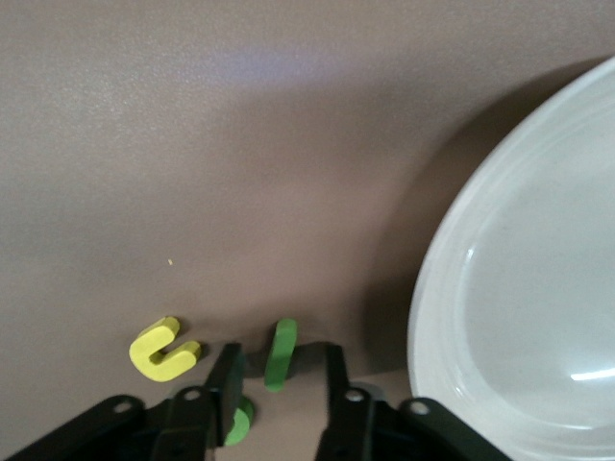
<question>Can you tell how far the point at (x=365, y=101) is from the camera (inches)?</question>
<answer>5.0 in.</answer>
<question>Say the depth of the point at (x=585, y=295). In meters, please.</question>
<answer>0.147 m.</answer>
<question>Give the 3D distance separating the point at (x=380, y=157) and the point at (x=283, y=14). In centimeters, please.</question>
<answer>5.7 cm.</answer>
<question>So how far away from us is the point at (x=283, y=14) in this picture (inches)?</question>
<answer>4.7 in.</answer>
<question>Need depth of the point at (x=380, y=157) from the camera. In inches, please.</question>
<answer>5.3 in.</answer>
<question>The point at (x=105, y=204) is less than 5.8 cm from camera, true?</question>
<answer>Nope.</answer>
